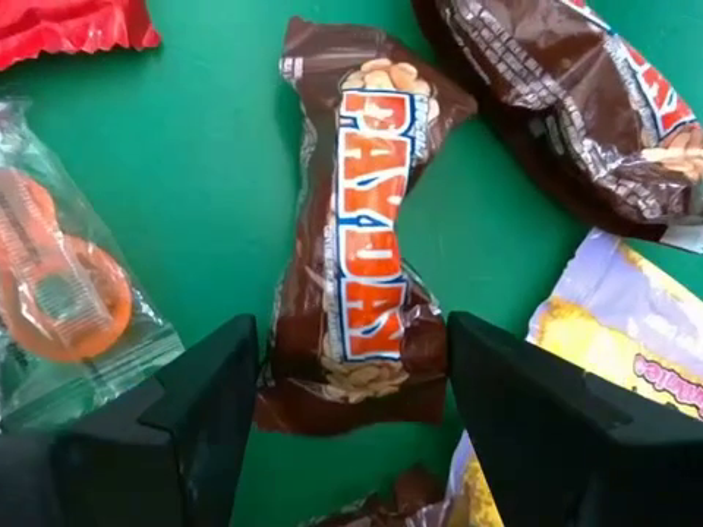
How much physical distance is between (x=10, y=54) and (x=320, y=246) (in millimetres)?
81

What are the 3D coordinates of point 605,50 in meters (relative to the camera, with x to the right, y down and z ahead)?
(0.054, -0.046, 0.107)

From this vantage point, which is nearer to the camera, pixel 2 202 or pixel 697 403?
pixel 2 202

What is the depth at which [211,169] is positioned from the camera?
10.9cm

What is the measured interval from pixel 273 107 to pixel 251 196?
0.075 feet

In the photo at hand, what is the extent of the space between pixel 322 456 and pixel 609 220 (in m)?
0.09

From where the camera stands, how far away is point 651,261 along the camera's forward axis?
13.0 cm

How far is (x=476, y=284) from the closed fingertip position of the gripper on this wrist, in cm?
3.5

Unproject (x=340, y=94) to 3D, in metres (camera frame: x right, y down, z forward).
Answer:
(-0.002, -0.034, 0.096)

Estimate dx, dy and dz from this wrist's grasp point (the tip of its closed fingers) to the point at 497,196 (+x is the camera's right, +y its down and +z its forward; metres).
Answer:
(0.037, -0.035, 0.013)

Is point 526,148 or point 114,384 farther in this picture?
point 526,148

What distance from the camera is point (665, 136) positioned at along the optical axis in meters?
0.11

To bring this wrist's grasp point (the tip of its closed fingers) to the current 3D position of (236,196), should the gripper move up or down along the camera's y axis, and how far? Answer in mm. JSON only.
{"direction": "up", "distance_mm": 34}

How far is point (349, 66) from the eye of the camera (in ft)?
0.32

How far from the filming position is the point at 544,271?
0.407 ft

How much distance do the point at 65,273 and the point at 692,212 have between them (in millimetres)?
139

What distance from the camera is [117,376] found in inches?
3.84

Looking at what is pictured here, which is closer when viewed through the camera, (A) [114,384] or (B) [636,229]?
(A) [114,384]

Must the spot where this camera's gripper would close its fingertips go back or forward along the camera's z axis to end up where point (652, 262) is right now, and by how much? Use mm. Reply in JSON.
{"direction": "forward", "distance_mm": 20}

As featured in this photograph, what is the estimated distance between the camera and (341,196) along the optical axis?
9.2 centimetres

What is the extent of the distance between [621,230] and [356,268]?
2.80 inches

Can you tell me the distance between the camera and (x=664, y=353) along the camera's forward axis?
121 mm

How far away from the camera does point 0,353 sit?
92 mm

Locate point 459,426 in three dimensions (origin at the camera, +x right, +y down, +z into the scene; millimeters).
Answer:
(26, 39, 118)

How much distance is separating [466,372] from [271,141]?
6.8cm
